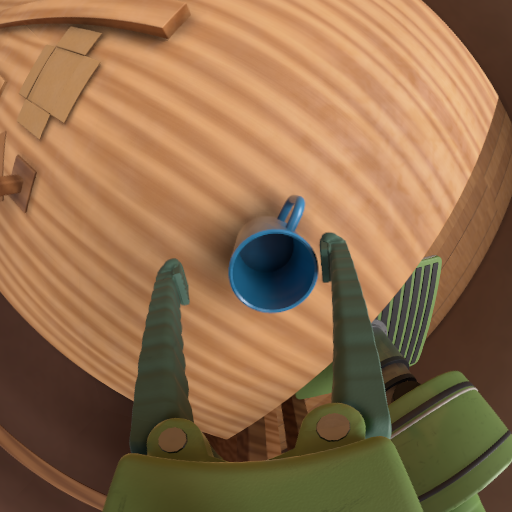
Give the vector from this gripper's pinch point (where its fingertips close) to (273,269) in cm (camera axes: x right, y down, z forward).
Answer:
(2.9, 1.2, 9.3)

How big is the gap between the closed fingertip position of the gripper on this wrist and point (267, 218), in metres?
0.073

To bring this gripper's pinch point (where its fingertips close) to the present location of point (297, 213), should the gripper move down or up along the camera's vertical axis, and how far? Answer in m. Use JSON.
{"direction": "up", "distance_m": 0.049}

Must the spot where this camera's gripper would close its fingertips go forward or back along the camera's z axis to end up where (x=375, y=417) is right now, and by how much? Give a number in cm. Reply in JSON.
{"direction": "back", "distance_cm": 18.6}

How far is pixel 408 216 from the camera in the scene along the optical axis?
1.026 ft

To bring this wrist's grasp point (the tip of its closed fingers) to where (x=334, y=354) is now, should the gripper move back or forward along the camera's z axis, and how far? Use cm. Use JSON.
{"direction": "back", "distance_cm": 14.4}

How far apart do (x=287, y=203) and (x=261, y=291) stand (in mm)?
111

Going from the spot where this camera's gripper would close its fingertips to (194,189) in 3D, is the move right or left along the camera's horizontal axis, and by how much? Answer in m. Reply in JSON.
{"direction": "left", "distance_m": 0.080}

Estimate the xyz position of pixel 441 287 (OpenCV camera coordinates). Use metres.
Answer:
(1.339, 0.227, 1.238)

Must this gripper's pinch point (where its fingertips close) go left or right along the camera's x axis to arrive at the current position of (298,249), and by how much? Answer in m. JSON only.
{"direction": "right", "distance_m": 0.059}

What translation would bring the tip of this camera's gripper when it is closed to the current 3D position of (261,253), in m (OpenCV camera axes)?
(0.012, -0.011, 0.084)

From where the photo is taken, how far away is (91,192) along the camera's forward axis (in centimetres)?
28.3

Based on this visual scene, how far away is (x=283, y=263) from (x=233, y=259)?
0.126 metres

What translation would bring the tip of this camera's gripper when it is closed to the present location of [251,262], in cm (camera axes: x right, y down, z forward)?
(-0.2, 0.2, 8.8)

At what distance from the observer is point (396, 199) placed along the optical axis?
304mm

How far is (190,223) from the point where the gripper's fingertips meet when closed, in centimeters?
12.6

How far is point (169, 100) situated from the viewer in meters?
0.249

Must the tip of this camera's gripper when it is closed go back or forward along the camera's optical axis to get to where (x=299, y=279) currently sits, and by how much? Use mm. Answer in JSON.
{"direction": "forward", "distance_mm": 27}

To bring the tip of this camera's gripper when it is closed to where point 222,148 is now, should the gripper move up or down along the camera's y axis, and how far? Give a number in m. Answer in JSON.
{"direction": "up", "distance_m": 0.151}

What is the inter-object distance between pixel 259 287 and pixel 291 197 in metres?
0.115
